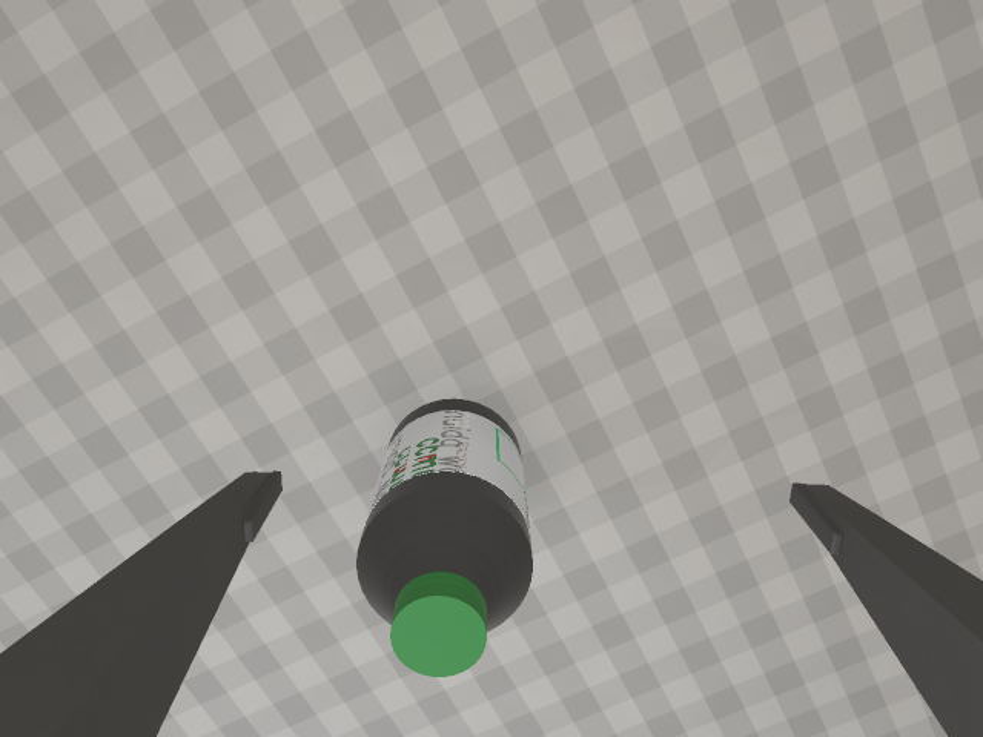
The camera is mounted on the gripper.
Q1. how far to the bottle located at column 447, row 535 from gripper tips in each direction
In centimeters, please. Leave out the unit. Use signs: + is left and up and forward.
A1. [2.3, -6.5, 9.4]

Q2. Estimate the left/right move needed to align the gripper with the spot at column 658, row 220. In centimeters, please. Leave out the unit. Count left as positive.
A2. -6.2

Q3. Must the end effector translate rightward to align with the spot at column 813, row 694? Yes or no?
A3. yes

